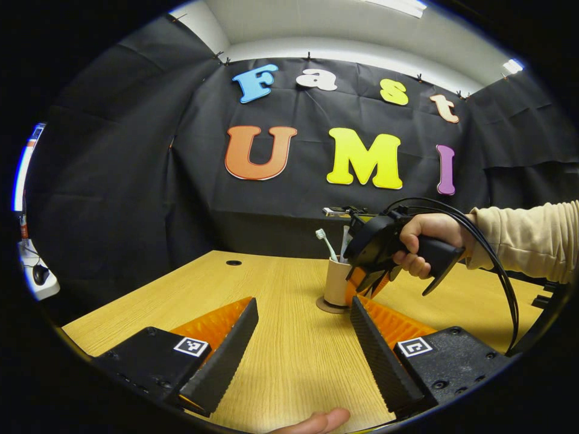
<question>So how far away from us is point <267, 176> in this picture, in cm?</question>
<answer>Close to 71 cm.</answer>
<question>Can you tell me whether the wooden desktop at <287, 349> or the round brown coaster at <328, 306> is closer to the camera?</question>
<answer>The wooden desktop, it seems.</answer>
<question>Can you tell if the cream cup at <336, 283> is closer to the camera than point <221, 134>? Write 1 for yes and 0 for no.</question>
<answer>1</answer>
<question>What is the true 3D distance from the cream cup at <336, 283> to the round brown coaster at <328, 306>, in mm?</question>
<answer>It's about 65 mm.</answer>
